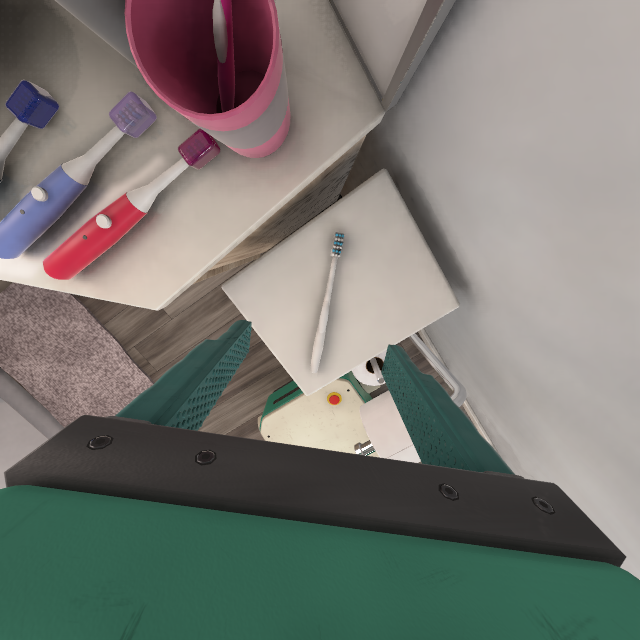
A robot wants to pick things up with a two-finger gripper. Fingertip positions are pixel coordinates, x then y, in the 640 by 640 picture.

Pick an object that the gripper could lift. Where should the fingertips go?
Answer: [[313, 303], [338, 308]]

